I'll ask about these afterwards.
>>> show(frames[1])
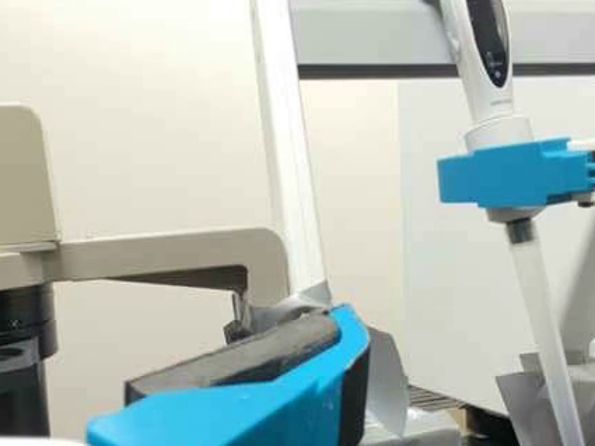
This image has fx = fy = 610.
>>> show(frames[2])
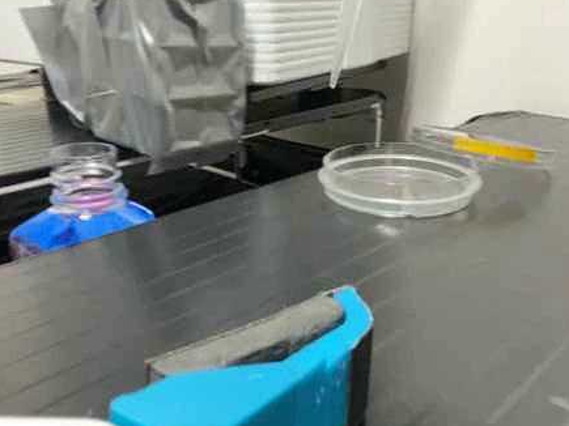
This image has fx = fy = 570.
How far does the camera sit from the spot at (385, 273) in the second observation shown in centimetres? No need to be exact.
25 cm
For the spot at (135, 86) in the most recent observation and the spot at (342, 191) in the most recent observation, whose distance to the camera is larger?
the spot at (135, 86) in the most recent observation
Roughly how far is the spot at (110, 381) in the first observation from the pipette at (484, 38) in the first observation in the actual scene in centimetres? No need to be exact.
82 cm
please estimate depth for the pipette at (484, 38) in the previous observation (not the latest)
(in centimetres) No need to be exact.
38 cm
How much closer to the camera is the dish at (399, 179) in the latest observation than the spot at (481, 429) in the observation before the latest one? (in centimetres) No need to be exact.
31 cm
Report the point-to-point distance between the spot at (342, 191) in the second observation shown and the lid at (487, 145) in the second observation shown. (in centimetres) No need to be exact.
10 cm
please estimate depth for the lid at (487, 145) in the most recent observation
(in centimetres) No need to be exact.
35 cm
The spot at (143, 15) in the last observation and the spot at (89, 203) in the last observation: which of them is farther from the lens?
the spot at (143, 15) in the last observation
